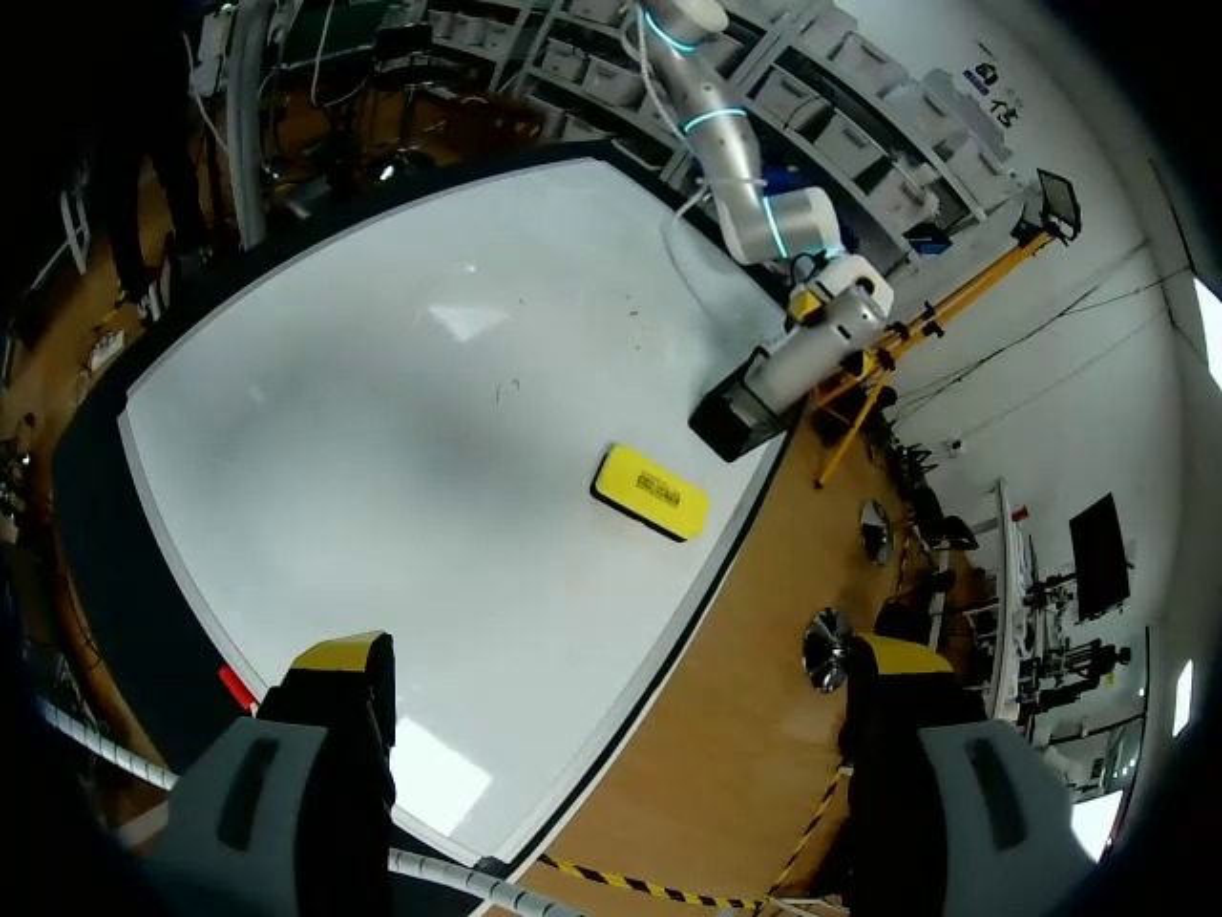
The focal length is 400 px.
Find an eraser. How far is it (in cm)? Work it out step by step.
Location: (650, 490)
Endpoints: (600, 464), (705, 526)
Size in the image = √((705 − 600)² + (526 − 464)²) = 122 px
True size ≈ 11.7 cm
Distance = focal length × true size / size in the image = 400 × 11.7 / 122 = 38.4 cm
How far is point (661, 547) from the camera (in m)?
0.376
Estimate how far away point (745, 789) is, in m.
1.054
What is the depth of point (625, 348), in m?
0.453
